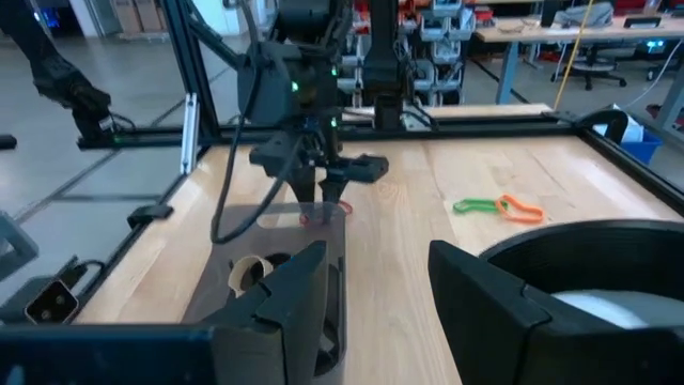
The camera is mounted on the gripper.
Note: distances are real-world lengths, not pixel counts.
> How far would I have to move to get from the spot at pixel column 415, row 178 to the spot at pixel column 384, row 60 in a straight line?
21.0 cm
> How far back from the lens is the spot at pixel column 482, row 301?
7.3 cm
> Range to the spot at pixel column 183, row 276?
39.9 cm
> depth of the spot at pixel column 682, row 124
247.5 cm
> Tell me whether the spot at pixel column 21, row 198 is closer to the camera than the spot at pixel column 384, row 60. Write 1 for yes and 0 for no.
0
